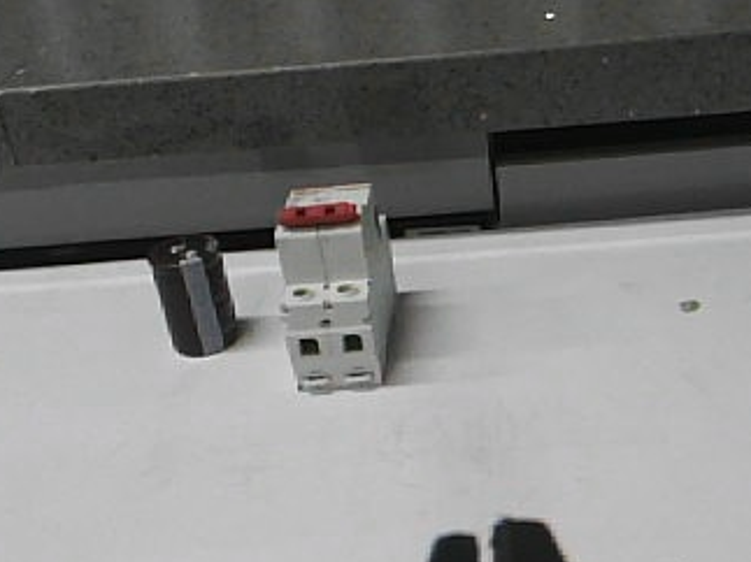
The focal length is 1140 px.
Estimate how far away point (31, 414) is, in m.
0.473
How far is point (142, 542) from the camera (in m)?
0.396
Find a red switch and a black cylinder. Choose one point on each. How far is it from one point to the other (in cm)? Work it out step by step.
Red switch: pixel (331, 214), depth ≈ 45.2 cm
Black cylinder: pixel (187, 263), depth ≈ 48.1 cm
Offset in the image plane ≈ 6.7 cm
Depth offset = 48.1 - 45.2 = 2.9 cm
Distance = √(offset in the image plane² + depth offset²) = √(6.7² + 2.9²) = 7.3 cm
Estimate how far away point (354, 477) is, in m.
0.417
